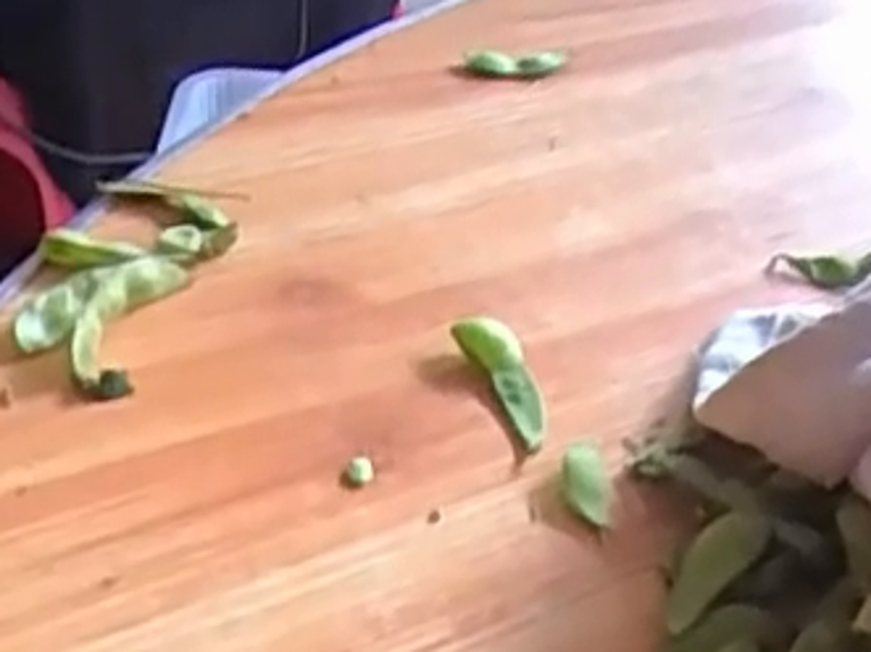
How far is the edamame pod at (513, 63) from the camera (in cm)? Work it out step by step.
Endpoints: (460, 64), (564, 66)
True span ≈ 4.0 cm
Span in pixels = √((564 - 460)² + (66 - 64)²) = 104 px
Focal length ≈ 1490 px
Distance from the camera = focal length × true span / span in pixels = 1490 × 4.0 / 104 = 57.3 cm
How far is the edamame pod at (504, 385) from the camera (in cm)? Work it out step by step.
Endpoints: (462, 319), (541, 449)
True span ≈ 4.2 cm
Span in pixels = √((541 - 462)² + (449 - 319)²) = 152 px
Distance from the camera = focal length × true span / span in pixels = 1490 × 4.2 / 152 = 41.2 cm
